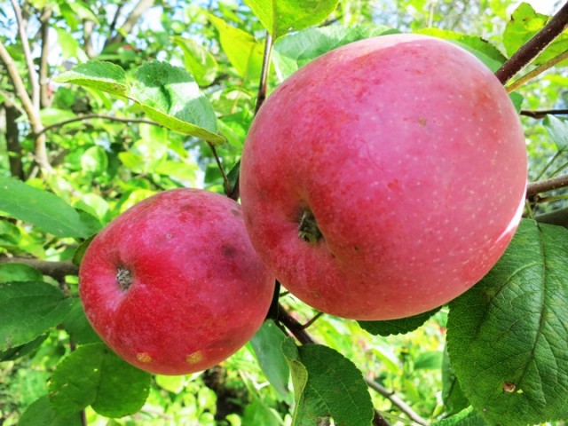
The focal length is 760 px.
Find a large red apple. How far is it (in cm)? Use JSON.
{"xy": [384, 176], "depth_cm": 19.0}
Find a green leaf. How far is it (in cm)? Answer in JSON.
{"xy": [316, 44], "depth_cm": 30.4}
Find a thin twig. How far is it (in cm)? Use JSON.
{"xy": [258, 98], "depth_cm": 27.6}
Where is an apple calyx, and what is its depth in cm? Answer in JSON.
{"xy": [309, 227], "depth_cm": 20.9}
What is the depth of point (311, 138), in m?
0.198
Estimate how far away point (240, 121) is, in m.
0.363
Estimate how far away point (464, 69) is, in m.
0.206
